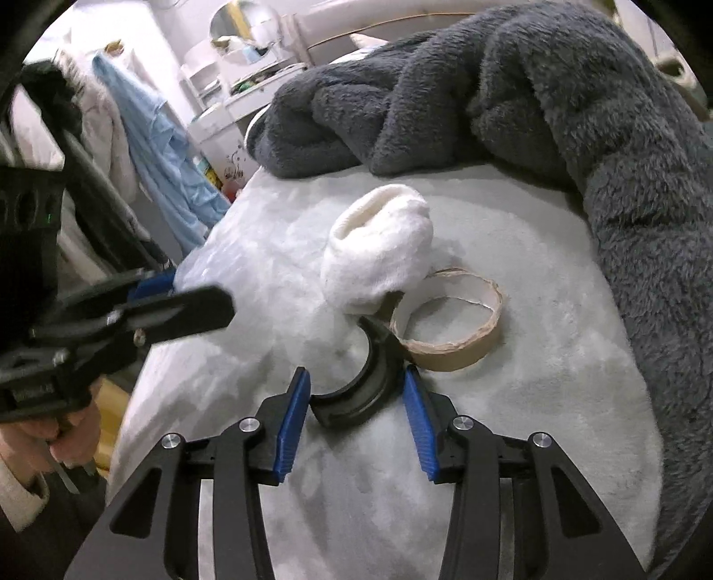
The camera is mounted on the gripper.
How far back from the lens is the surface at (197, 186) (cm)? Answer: 103.5 centimetres
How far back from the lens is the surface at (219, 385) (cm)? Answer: 15.0 centimetres
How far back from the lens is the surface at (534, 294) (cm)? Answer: 12.2 centimetres
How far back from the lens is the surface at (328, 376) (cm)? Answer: 13.2 centimetres
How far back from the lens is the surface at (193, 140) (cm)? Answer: 90.4 centimetres
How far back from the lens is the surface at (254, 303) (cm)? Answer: 18.9 centimetres
